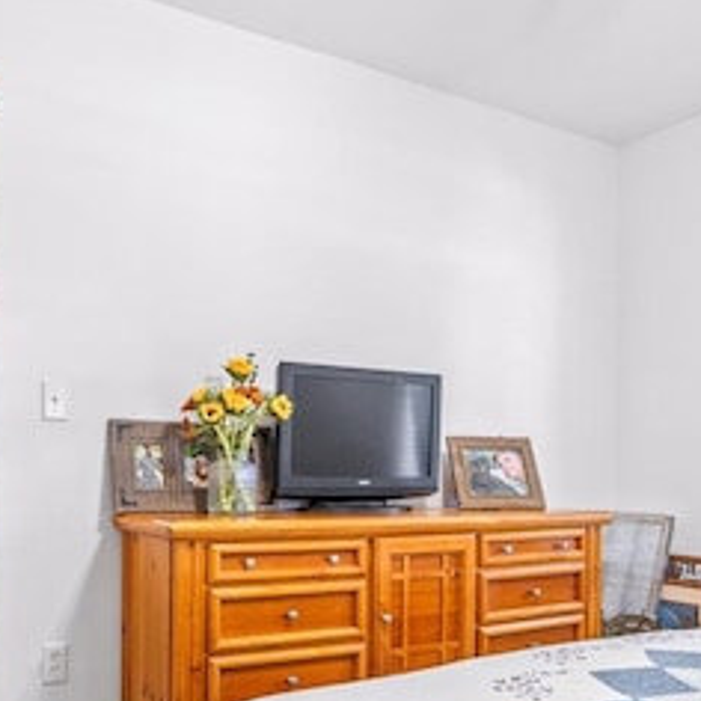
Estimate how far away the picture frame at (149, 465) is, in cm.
273.8
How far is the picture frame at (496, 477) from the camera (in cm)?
342.6
